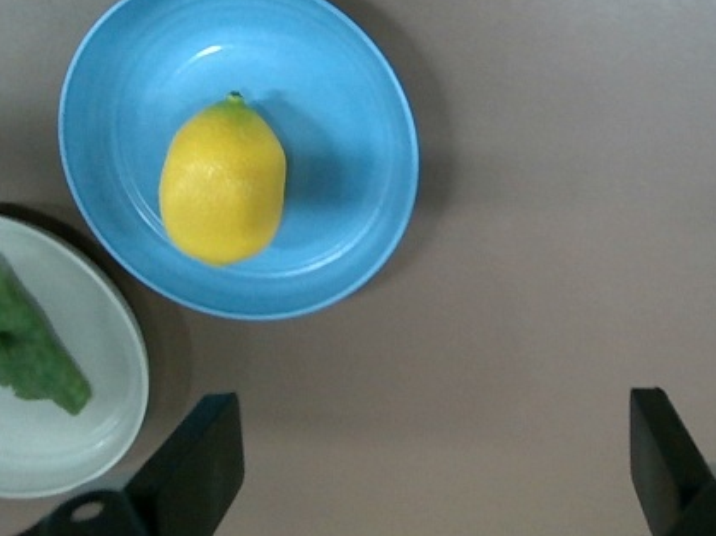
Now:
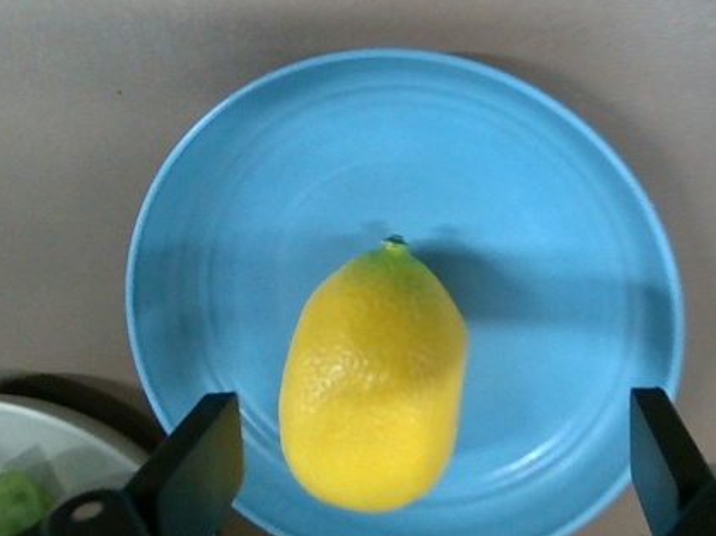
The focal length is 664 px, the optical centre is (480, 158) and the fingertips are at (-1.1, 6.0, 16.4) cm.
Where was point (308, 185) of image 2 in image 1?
[182, 62]
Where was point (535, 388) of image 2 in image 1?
[330, 216]
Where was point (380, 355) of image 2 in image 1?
[217, 157]
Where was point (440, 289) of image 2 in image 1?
[263, 126]
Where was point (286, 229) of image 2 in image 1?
[168, 93]
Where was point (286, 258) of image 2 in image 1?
[170, 114]
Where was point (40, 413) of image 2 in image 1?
[6, 219]
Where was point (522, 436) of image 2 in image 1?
[317, 243]
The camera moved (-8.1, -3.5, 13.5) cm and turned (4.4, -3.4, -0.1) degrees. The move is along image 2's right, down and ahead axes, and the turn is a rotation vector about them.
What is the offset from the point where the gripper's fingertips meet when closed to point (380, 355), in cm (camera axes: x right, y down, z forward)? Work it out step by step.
Same point in image 1: (217, 157)
Lens distortion: small
With the camera's turn undone = (217, 157) rotated by (-4.4, 3.4, 0.1) degrees = (261, 207)
Parallax in y = 207 − 355 = -148 px
Pixels from centre = 207 − 158 = 49 px
Depth = (focal length × move down − pixels from centre × move ahead) ÷ parallax = (664 × (-3.5) − 49 × 13.5) ÷ (-148) = (-2324 − 661.5) ÷ (-148) = -2985.5 ÷ (-148) = 20.2 cm
Right of the camera = (x − centre x) × depth ÷ focal length = (380 − 480) × 20.2 ÷ 664 = -3.0 cm
Down from the camera = (y − centre y) × depth ÷ focal length = (355 − 158) × 20.2 ÷ 664 = 6.0 cm
From the fingertips = (right, down, depth) − fingertips = (-3.0, 6.0, 20.2) − (-1.1, 6.0, 16.4) = (-1.9, 0.0, 3.8) cm
Between the fingers? no
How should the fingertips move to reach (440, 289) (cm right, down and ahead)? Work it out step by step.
Same point in image 1: (263, 126)
Lens distortion: small
With the camera's turn undone = (263, 126) rotated by (-4.4, 3.4, 0.1) degrees = (306, 177)
Parallax in x = 306 − 440 = -134 px
Pixels from centre = 306 − 480 = -174 px
Depth = (focal length × move right − pixels from centre × move ahead) ÷ parallax = (664 × (-8.1) − (-174) × 13.5) ÷ (-134) = (-5378.4 − (-2349)) ÷ (-134) = -3029.4 ÷ (-134) = 22.6 cm
Right of the camera = (x − centre x) × depth ÷ focal length = (440 − 480) × 22.6 ÷ 664 = -1.4 cm
Down from the camera = (y − centre y) × depth ÷ focal length = (289 − 158) × 22.6 ÷ 664 = 4.5 cm
From the fingertips = (right, down, depth) − fingertips = (-1.4, 4.5, 22.6) − (-1.1, 6.0, 16.4) = (-0.3, -1.5, 6.2) cm
Between the fingers? no
